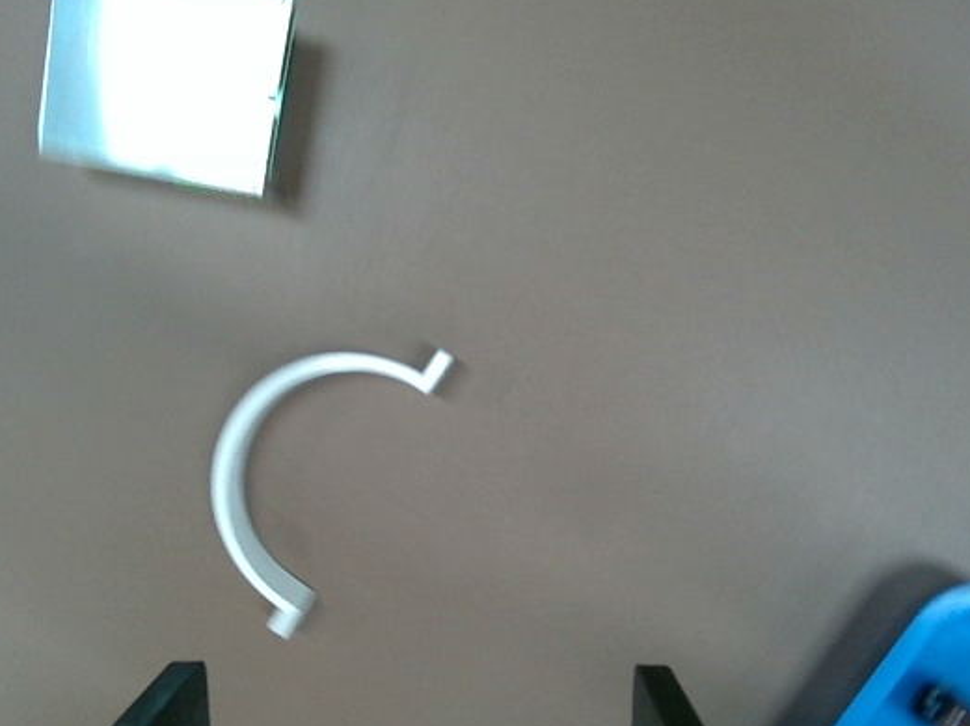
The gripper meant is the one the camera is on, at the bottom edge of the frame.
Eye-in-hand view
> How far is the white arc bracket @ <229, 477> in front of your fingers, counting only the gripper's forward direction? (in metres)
0.270 metres
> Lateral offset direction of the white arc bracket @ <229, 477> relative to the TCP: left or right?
left
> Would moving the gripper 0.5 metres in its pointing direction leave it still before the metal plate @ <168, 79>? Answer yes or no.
no
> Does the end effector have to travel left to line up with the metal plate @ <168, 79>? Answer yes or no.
yes
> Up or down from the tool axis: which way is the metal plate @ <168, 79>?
up
